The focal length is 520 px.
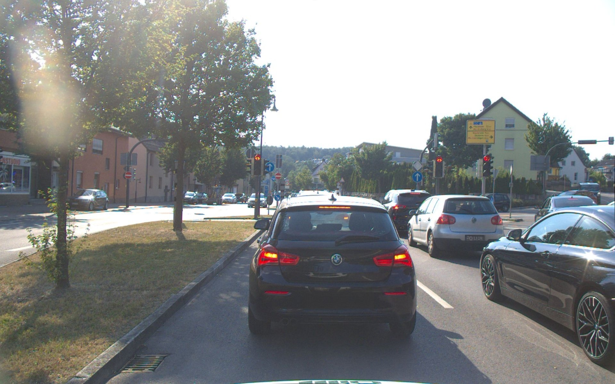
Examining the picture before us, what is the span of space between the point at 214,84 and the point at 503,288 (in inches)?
463

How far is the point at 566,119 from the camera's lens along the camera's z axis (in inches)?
2229

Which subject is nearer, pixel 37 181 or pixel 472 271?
pixel 472 271

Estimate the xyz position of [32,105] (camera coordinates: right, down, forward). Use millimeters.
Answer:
(-3577, -1023, 6613)

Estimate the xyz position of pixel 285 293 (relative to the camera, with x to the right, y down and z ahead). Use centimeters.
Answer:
(-26, 93, 483)

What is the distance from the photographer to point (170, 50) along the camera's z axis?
790 cm

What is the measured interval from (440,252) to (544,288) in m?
4.79

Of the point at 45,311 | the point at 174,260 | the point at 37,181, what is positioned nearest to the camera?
the point at 45,311

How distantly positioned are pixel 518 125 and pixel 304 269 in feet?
230

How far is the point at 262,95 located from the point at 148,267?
9.26 metres

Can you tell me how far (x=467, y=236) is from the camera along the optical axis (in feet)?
39.4

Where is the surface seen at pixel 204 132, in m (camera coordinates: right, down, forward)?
(-3.50, -1.76, 16.76)

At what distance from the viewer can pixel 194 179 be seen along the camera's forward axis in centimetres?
7878

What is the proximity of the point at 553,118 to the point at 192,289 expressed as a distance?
6066cm

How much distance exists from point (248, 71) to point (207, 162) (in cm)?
6006

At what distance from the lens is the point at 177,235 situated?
52.9 ft

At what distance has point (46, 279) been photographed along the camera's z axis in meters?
7.76

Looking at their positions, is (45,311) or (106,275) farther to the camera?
(106,275)

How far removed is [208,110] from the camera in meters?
14.8

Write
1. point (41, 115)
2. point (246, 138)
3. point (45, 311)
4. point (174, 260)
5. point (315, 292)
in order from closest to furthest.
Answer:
point (315, 292) → point (45, 311) → point (41, 115) → point (174, 260) → point (246, 138)

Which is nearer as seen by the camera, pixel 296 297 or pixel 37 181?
pixel 296 297

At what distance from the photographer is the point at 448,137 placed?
5318 cm

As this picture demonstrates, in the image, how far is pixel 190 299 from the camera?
7014mm
